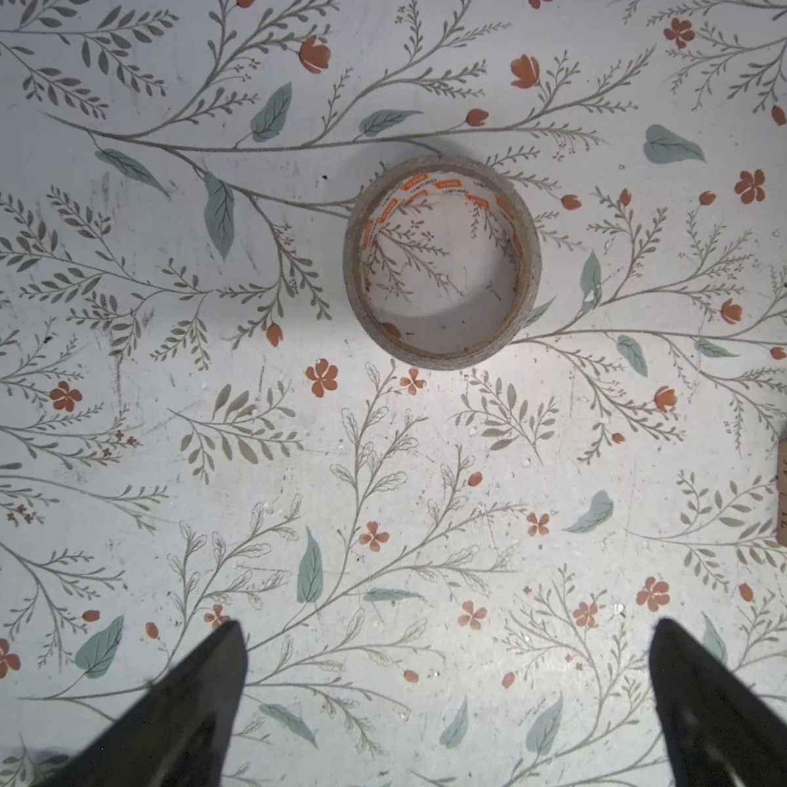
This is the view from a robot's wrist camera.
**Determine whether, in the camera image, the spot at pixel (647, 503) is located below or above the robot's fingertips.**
Above.

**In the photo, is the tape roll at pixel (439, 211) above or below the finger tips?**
Above.

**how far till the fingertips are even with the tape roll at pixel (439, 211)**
17.7 centimeters.

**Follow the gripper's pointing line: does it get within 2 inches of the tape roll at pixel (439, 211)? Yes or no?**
No.

